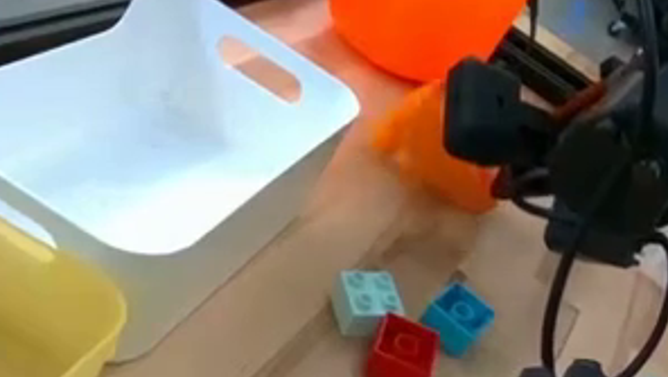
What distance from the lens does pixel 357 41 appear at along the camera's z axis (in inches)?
25.16

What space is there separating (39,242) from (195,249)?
55 mm

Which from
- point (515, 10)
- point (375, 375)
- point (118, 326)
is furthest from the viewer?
point (515, 10)

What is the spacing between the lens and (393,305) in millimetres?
398

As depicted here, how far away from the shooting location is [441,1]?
0.583m

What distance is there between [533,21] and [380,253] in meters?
0.413

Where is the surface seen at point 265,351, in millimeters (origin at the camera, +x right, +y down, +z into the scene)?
(-33, 82, 375)

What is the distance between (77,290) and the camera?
0.299 meters

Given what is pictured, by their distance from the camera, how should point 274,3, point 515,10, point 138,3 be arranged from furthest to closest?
point 274,3 > point 515,10 > point 138,3

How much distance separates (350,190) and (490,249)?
10.6cm

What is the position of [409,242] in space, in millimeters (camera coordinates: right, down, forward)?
(50, 36, 481)

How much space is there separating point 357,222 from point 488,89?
12.1 centimetres

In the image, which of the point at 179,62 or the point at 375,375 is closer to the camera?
the point at 375,375

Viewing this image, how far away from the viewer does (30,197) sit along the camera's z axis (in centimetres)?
28.8

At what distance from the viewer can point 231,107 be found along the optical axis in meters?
0.470

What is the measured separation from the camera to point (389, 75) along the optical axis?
0.643 metres

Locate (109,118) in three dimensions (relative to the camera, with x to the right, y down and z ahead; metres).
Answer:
(-0.124, -0.038, 0.456)

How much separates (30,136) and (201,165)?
0.091 meters

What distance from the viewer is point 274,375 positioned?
0.364 meters

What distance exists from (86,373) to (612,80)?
0.996 ft

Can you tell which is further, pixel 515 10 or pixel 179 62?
pixel 515 10

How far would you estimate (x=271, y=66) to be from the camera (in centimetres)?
44.8
